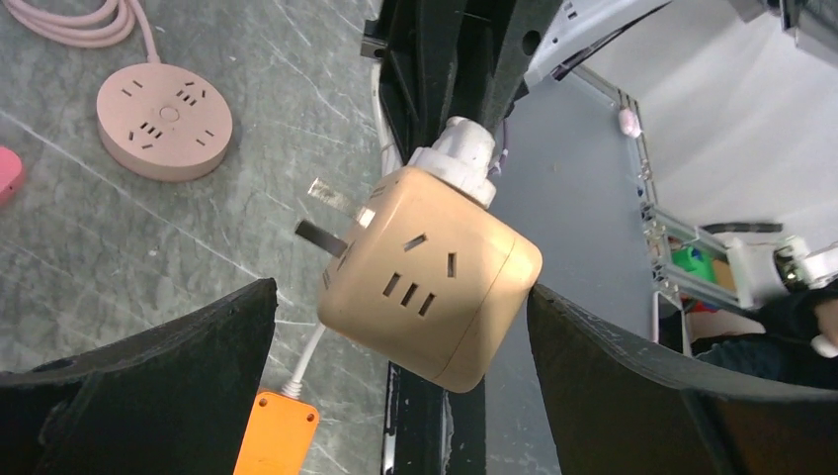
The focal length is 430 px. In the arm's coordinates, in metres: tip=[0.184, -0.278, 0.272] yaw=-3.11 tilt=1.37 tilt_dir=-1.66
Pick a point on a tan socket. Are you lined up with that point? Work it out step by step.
Tan socket: pixel (164, 114)
Going straight down, the gripper lands at: (400, 290)
Offset right in the image ≈ -0.113 m
Offset up in the image ≈ 0.200 m
Image right, in the arm's axes = (cos(yaw), sin(yaw)) = (cos(-3.11), sin(-3.11)) = (-1.000, -0.032)
Image up, in the arm's axes = (-sin(yaw), cos(yaw)) = (0.032, -1.000)
Move = offset right · image right + offset up · image up = -0.113 · (-1.000, -0.032) + 0.200 · (0.032, -1.000) = (0.119, -0.196) m
Target = tip + move = (0.184, -0.278) + (0.119, -0.196) = (0.303, -0.474) m
Distance to move = √(0.119² + (-0.196)²) = 0.229 m
Lined up (within 0.02 m)? 0.229 ≥ 0.02, so no
